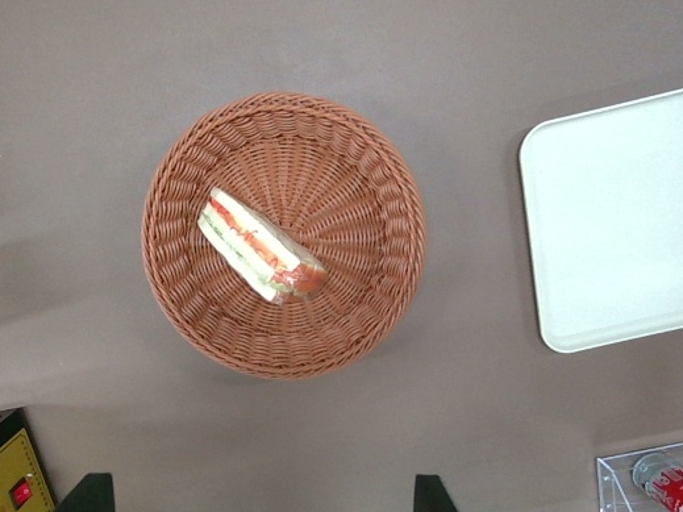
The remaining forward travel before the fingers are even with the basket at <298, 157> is 0.409m.
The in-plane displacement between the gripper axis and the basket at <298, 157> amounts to 0.006m right and 0.158m up.
